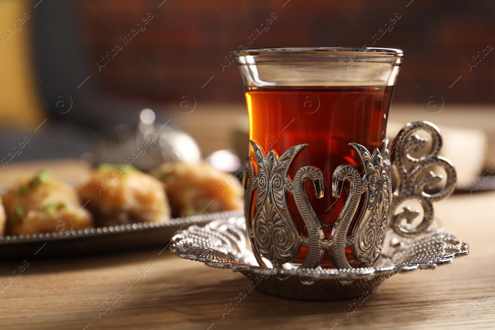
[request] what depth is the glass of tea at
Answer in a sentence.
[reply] The distance between the lens and the glass of tea is 27.2 cm.
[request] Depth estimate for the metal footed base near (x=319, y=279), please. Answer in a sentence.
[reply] The metal footed base near (x=319, y=279) appears at a camera distance of 25.5 cm.
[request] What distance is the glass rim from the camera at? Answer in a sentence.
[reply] From the lens, the glass rim is about 25.8 cm away.
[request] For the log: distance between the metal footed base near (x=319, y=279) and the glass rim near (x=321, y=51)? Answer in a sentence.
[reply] The metal footed base near (x=319, y=279) and the glass rim near (x=321, y=51) sit about 7.7 cm from each other.
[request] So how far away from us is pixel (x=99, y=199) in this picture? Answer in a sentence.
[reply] From where the picture was taken, pixel (x=99, y=199) is about 37.0 cm away.
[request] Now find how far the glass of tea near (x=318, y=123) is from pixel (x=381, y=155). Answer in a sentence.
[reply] The straight-line distance between pixel (x=381, y=155) and the glass of tea near (x=318, y=123) is 2.7 cm.
